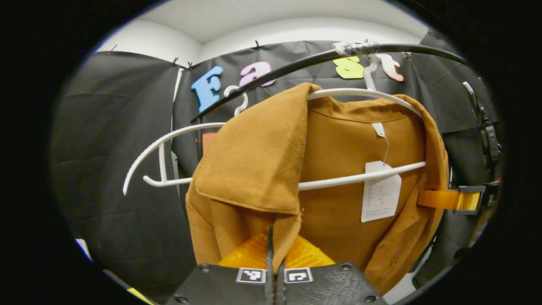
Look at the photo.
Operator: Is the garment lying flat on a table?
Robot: No, it isn't.
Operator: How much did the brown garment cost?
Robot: I can't tell from the photo what the brown garment cost.
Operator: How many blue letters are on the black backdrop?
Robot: There is one blue letter on the backdrop.
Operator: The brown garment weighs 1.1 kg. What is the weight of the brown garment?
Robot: The brown garment weighs 1.1 kg.
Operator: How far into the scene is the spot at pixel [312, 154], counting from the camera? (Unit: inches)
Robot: 5.5 in
